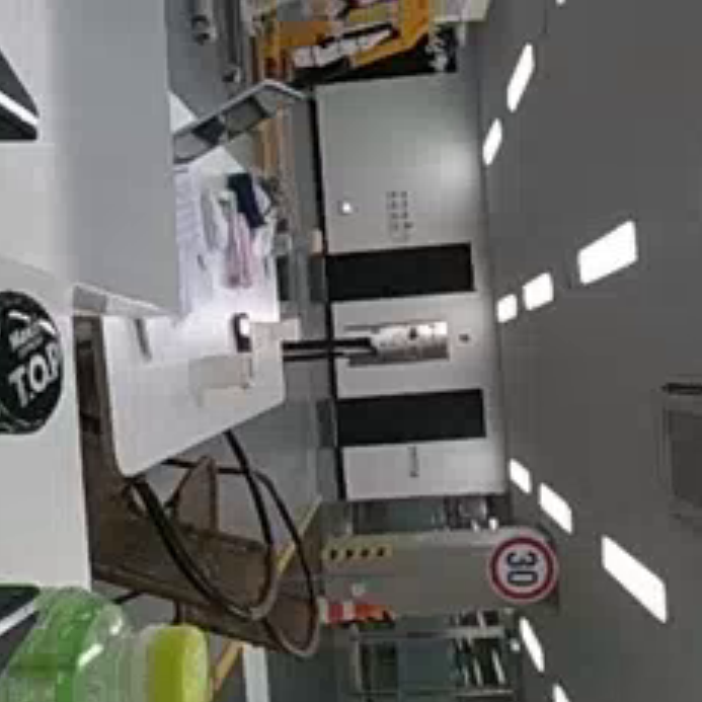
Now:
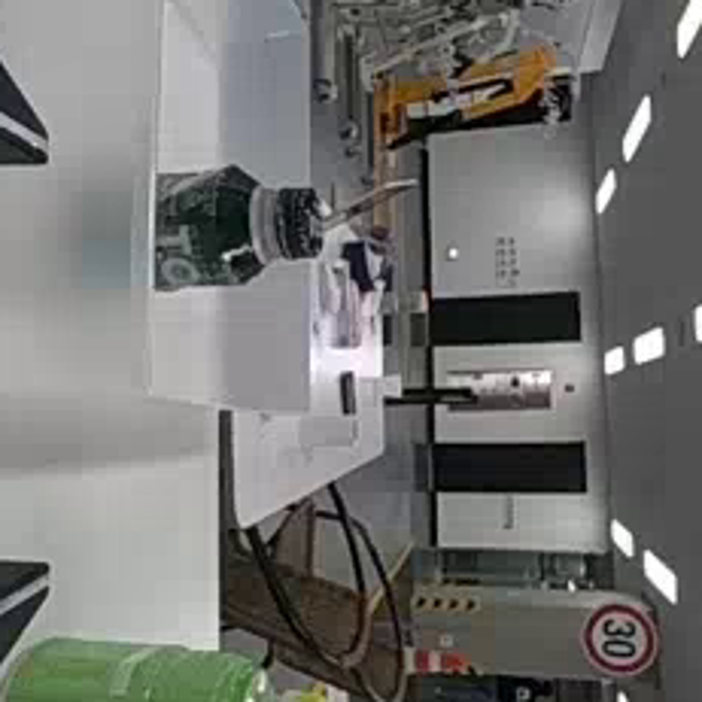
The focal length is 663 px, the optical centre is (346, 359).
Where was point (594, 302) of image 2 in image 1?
[485, 252]
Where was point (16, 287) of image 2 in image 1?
out of view
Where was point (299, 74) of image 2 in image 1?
out of view
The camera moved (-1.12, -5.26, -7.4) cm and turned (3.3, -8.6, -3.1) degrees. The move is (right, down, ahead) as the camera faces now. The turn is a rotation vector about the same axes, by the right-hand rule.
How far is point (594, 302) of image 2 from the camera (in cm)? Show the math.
Match in image 1: (485, 252)
Lens distortion: small
Corrected for the turn = (485, 252) rotated by (-3.3, 8.6, 3.1) degrees = (596, 298)
Disparity in y = 298 - 302 = -4 px, too small to triangulate
Estimated depth ≈ 723.7 cm
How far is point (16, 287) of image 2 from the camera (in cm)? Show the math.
Match in image 1: out of view, so can't triangulate
Estimated depth ≈ 30.6 cm
